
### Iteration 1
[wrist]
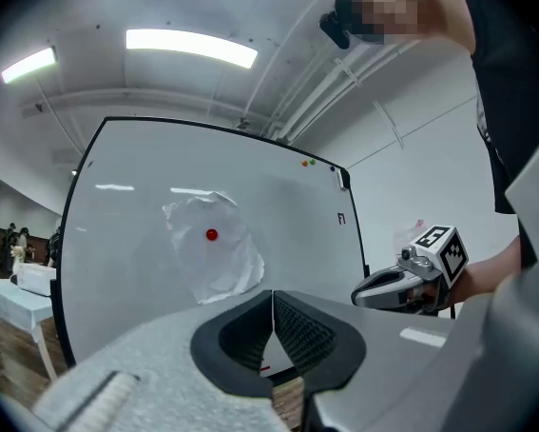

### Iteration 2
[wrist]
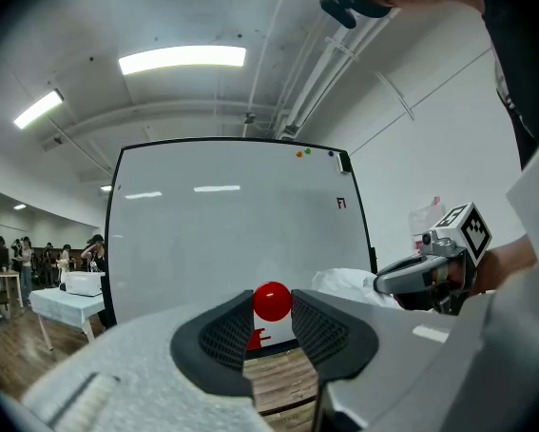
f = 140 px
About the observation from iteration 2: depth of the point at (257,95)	198 cm
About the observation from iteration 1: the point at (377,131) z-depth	118 cm
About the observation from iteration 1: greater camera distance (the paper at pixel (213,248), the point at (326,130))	the point at (326,130)
